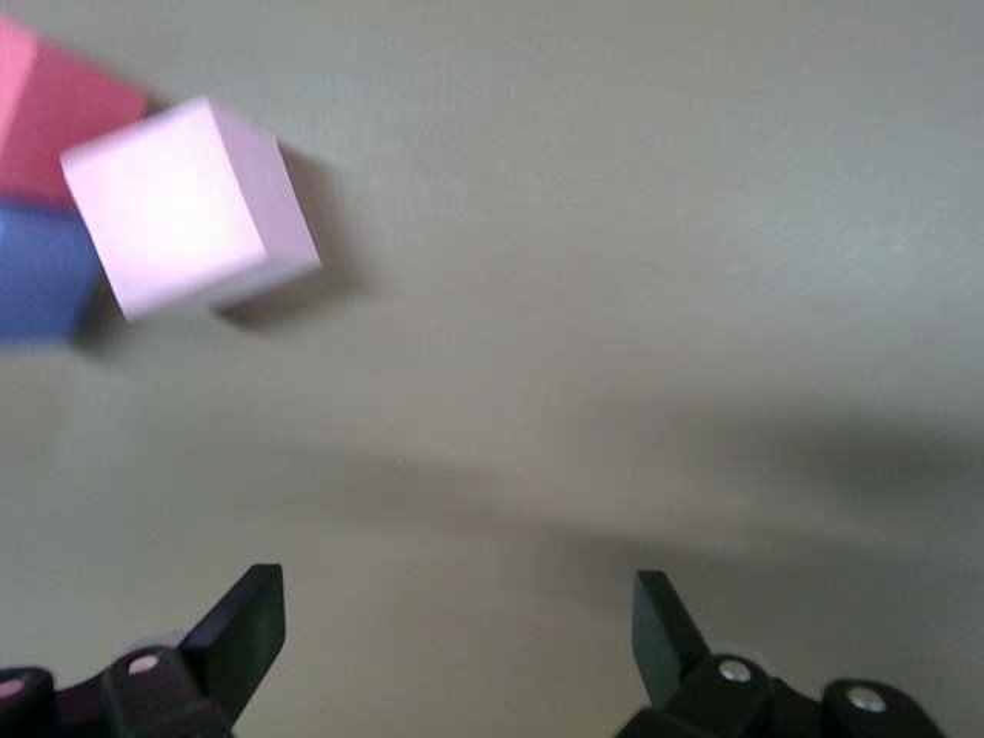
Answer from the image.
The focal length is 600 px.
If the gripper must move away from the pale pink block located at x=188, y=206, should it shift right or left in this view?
Right.
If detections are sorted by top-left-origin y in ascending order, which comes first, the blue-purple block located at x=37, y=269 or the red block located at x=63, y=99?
The red block.
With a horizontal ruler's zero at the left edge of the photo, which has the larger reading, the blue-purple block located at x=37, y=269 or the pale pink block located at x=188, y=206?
The pale pink block.
